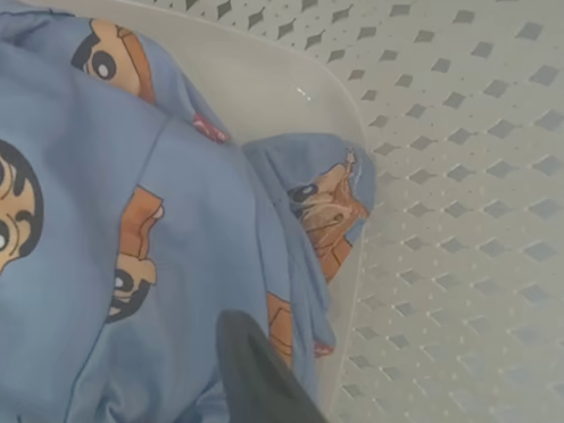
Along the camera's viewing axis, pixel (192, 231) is 16.0 cm out.
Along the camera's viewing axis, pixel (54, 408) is 12.8 cm out.
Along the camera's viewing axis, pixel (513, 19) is 16.5 cm out.
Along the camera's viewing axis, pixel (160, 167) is 15.6 cm out.
